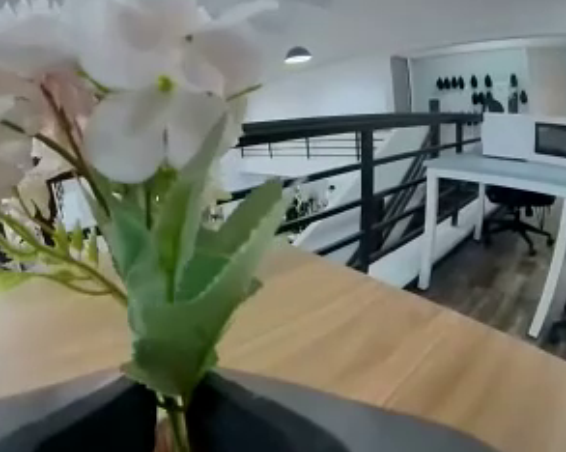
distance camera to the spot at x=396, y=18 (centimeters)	506.3
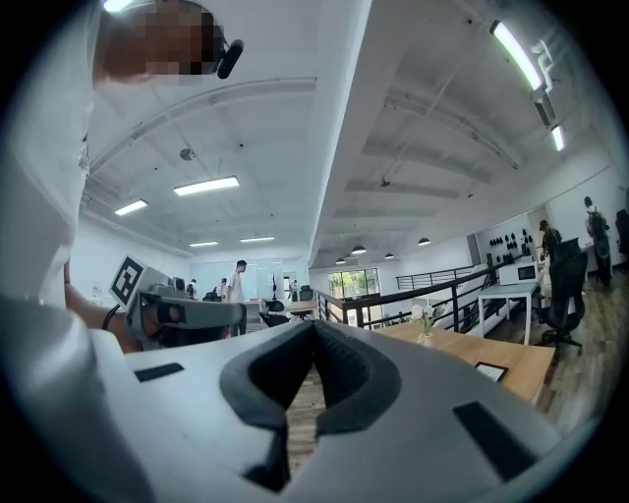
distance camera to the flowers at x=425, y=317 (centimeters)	62.7
